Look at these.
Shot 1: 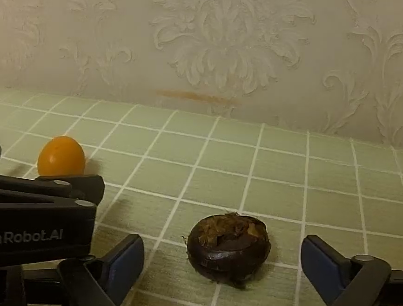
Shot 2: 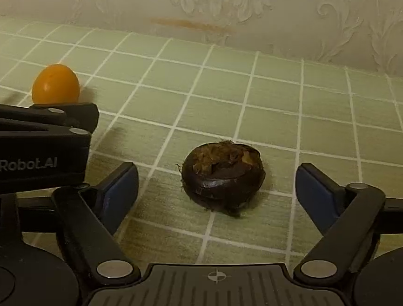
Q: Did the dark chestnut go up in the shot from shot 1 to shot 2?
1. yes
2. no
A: 1
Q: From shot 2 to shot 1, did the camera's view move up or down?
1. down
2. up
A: 2
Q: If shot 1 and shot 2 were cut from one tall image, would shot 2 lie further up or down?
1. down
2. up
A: 1
